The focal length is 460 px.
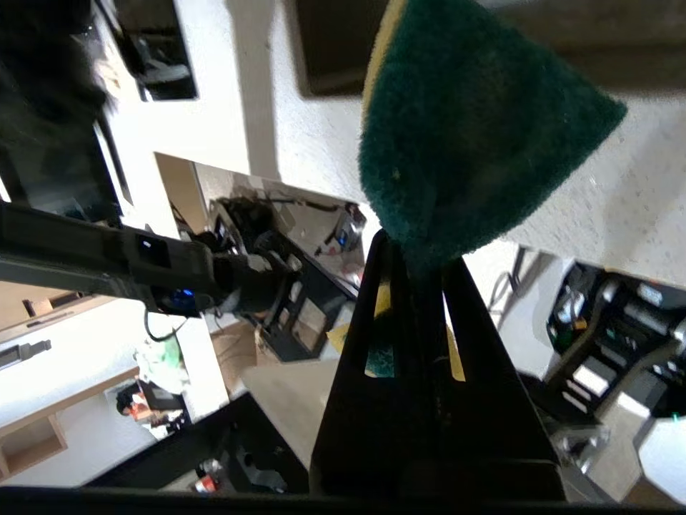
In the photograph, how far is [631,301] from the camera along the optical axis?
907 millimetres

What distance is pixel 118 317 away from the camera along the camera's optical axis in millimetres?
3319

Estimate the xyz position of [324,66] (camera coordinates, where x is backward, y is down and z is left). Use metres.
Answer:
(-0.488, -0.202, 0.021)

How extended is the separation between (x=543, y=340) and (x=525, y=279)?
15.2 centimetres

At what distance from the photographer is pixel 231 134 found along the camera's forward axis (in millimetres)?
640

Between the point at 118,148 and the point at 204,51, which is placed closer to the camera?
the point at 204,51

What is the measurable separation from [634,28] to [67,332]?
3.545m

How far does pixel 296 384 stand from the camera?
0.359 meters

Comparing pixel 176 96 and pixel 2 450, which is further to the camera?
pixel 2 450

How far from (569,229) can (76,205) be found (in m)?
1.363

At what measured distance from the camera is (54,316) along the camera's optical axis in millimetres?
3114

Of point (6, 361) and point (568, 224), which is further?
point (6, 361)

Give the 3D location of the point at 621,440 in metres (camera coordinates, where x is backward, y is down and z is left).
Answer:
(-1.028, 0.427, -0.647)

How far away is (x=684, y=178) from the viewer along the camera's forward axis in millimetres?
219

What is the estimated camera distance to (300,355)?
2.163ft

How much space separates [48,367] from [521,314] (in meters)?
3.137

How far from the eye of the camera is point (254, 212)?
8.639 ft

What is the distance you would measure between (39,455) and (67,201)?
423.1cm

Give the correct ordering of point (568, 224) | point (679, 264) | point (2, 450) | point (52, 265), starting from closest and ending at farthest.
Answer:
1. point (679, 264)
2. point (568, 224)
3. point (52, 265)
4. point (2, 450)

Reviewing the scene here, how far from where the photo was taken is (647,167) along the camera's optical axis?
0.760ft

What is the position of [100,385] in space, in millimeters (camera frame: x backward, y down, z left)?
(-3280, 891, 1697)

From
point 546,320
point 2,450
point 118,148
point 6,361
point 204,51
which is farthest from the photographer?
point 2,450

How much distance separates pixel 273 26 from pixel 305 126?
102 mm
